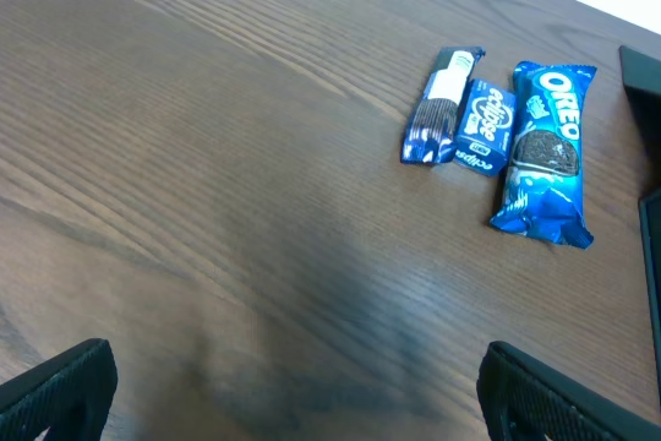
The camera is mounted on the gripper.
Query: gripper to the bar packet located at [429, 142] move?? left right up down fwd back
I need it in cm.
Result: right 8.8, up 0.4, forward 18.4
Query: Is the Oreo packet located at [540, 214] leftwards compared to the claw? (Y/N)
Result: N.
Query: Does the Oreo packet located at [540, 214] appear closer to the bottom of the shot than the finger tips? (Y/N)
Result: N.
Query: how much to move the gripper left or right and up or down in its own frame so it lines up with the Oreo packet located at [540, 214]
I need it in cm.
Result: right 14.4, down 2.6
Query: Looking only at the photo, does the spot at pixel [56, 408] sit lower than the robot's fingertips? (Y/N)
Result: Y.
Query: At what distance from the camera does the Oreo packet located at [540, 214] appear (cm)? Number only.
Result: 23.0
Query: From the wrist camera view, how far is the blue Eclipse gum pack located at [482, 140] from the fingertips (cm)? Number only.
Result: 23.0
